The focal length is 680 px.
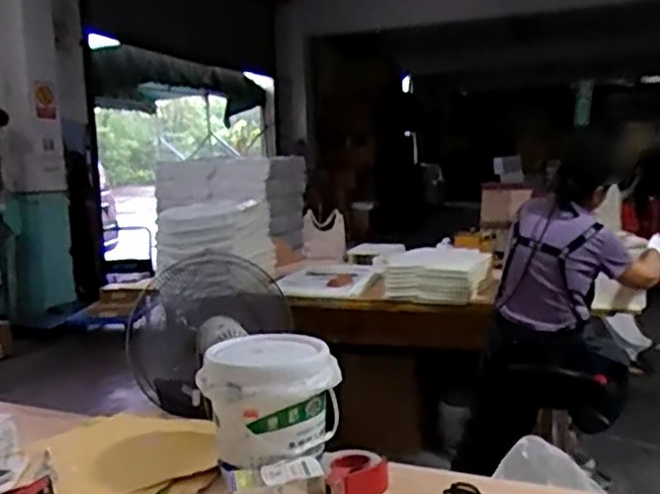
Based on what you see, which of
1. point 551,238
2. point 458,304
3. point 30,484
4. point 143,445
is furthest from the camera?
point 458,304

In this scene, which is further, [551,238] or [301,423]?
[551,238]

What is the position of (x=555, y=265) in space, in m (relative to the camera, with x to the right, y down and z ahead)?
(0.750, 0.061, 2.262)

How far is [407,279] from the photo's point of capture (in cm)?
293.9

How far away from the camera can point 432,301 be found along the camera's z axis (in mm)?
2949

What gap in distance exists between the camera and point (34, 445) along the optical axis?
61.90 inches

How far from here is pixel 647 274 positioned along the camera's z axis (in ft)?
7.75

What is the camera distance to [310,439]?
133.0cm

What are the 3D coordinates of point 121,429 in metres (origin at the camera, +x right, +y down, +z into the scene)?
(-0.511, 0.446, 1.664)

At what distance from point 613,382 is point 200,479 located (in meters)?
1.53

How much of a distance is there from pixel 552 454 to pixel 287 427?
0.62 metres

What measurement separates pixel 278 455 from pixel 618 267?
1471 mm

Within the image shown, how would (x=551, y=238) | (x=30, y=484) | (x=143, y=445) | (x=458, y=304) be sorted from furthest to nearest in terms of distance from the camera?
(x=458, y=304) → (x=551, y=238) → (x=143, y=445) → (x=30, y=484)

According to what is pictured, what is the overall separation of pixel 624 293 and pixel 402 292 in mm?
874

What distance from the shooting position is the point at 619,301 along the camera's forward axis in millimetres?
2591

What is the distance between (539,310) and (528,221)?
1.001ft

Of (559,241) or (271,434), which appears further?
(559,241)

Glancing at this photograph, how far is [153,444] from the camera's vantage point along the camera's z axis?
144.7cm

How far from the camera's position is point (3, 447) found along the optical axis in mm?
1497

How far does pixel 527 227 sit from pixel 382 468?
123.5 centimetres

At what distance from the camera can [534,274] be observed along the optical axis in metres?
2.31

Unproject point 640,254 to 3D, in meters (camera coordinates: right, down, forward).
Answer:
(1.147, 0.027, 2.513)
